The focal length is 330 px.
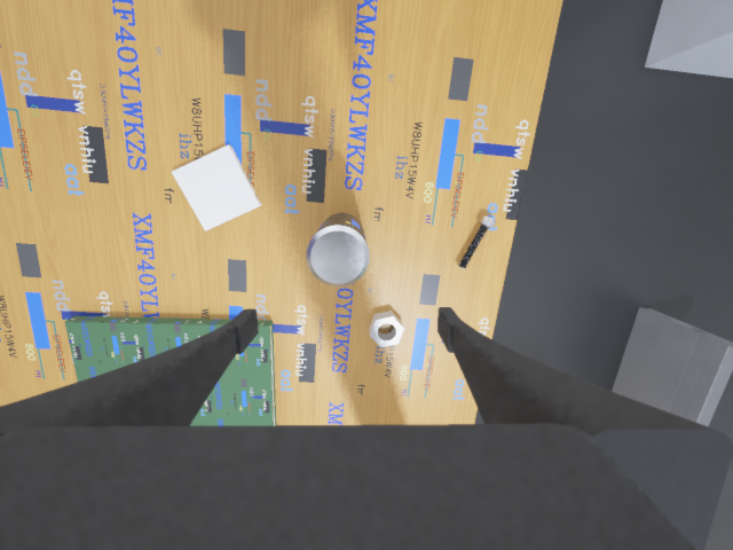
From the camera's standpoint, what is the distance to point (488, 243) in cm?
41.0

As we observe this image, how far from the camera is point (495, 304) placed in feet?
1.42

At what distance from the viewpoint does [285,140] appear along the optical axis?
14.47 inches

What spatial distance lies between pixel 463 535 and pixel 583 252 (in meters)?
1.57

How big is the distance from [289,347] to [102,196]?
28.1cm

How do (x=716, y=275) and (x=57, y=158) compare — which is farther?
(x=716, y=275)

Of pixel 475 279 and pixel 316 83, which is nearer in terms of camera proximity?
pixel 316 83

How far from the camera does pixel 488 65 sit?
0.36 metres

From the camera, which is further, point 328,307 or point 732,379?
point 732,379

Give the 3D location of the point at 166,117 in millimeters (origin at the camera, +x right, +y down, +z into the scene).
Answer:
(-219, -172, 356)

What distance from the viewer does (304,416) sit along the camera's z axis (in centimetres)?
46.5

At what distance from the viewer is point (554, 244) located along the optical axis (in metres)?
1.31

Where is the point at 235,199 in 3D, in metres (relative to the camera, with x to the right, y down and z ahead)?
(-0.151, -0.086, 0.374)

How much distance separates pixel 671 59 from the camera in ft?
3.52

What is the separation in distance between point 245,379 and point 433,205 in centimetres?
32.8

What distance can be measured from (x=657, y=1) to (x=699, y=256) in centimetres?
96.9

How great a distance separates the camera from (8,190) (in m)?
0.37
